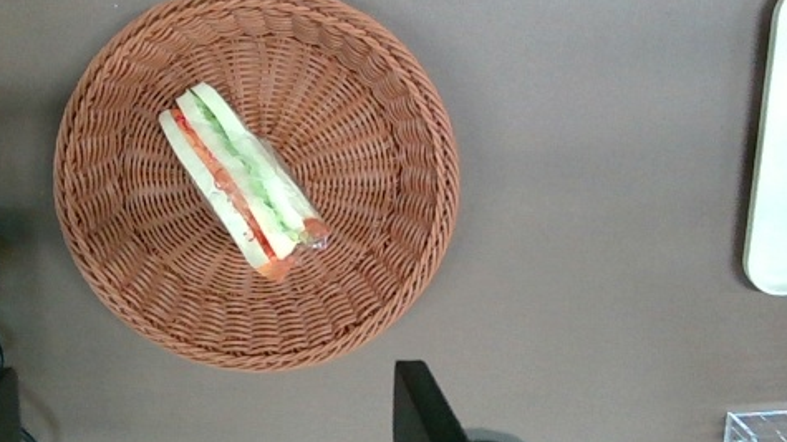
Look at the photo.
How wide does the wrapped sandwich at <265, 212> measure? Approximately 5.1 cm
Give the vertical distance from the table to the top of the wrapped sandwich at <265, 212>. Approximately 13.1 cm
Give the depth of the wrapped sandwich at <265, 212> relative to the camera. Approximately 40.5 cm
